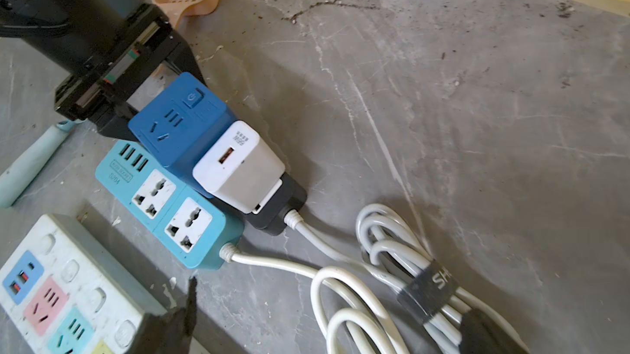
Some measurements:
> Is the white USB charger or the black power strip the nearer one?
white USB charger
> Please determine how far apart the blue cube adapter at (180,122) and the black power strip at (278,207) are. I need it in mm.
92
> Tell me the width of the white USB charger in the real world. I need it in mm.
58
> What's the range from the camera to the blue cube adapter (mm)?
203
